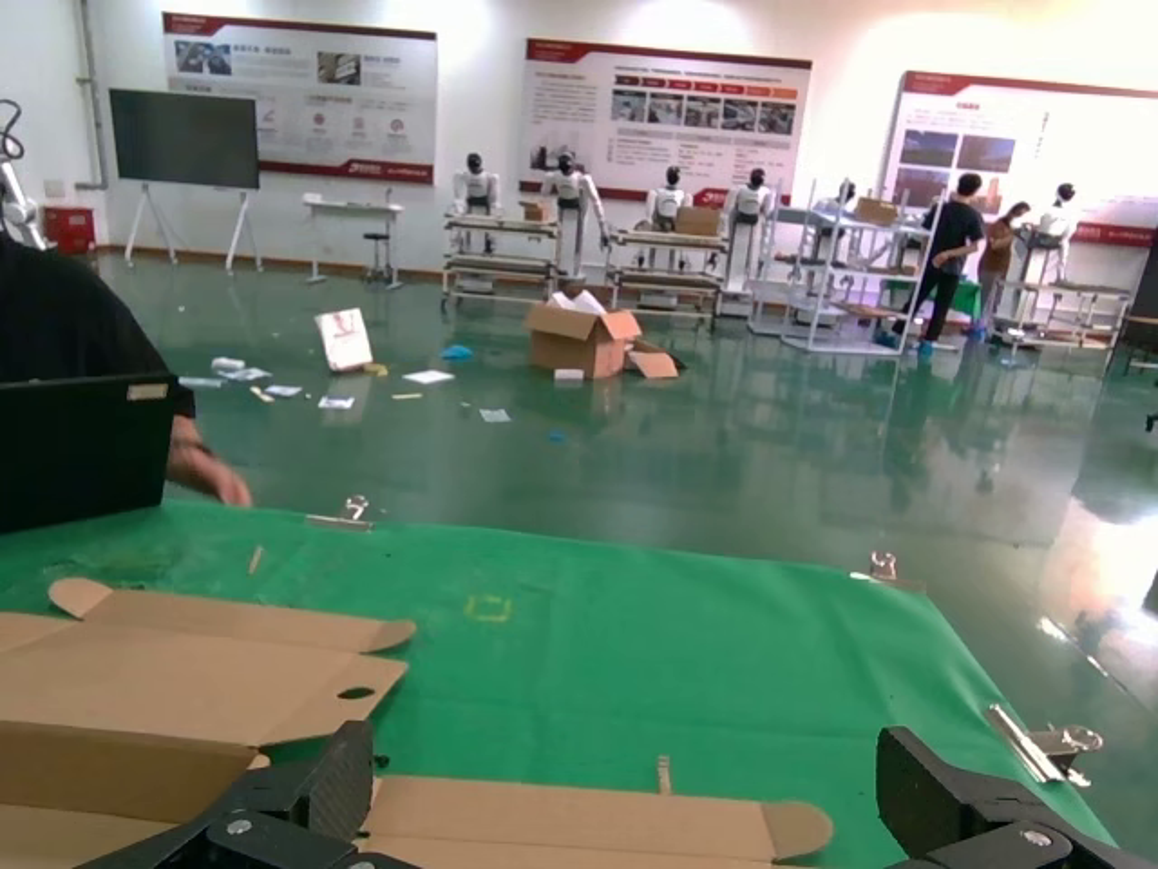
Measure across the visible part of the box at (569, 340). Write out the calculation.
Real size ≈ 58.4 cm
Edge pixels: (531, 337), (624, 346)
Size in pixels = √((624 − 531)² + (346 − 337)²) = 93 px
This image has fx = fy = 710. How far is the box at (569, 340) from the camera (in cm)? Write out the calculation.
Depth = focal length × real size ÷ size in pixels = 710 × 58.4 ÷ 93 = 445.8 cm
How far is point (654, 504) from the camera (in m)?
2.795
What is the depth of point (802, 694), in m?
0.566
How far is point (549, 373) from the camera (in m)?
4.485
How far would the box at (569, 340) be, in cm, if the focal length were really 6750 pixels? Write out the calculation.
Depth = focal length × real size ÷ size in pixels = 6750 × 58.4 ÷ 93 = 4238.7 cm
